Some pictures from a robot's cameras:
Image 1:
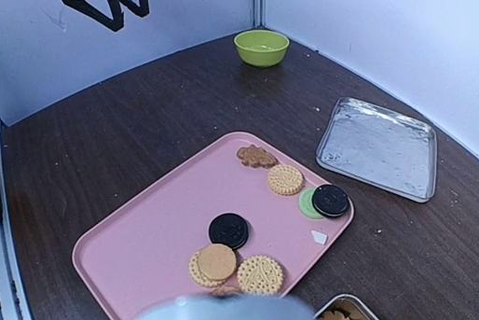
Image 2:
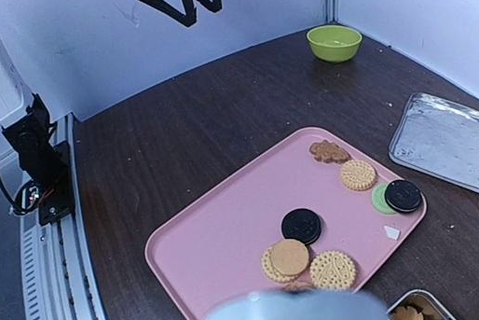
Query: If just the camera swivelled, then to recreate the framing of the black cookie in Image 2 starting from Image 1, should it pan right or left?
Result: left
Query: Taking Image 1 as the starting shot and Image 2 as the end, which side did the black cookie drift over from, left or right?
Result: left
